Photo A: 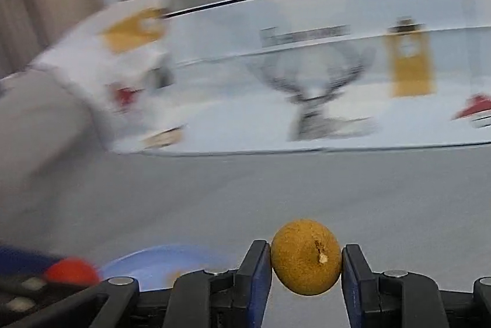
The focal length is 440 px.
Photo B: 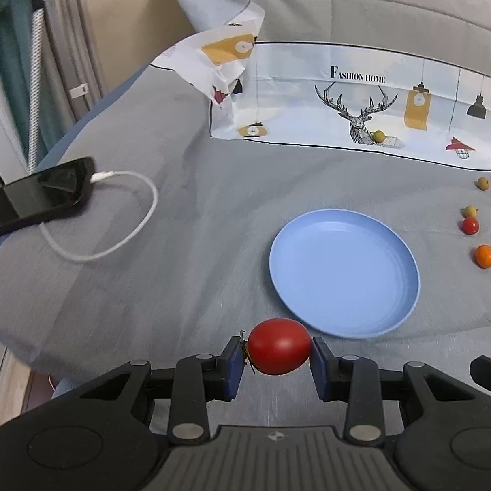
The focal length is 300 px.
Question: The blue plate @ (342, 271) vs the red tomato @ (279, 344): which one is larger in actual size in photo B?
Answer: The blue plate.

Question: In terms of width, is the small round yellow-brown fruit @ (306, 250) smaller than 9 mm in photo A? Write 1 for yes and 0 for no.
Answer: 0

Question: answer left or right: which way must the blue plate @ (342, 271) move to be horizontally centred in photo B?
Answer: Left.

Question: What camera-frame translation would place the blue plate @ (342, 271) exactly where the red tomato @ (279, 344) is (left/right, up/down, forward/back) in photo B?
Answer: Left: 82 mm, then down: 31 mm, then back: 257 mm.

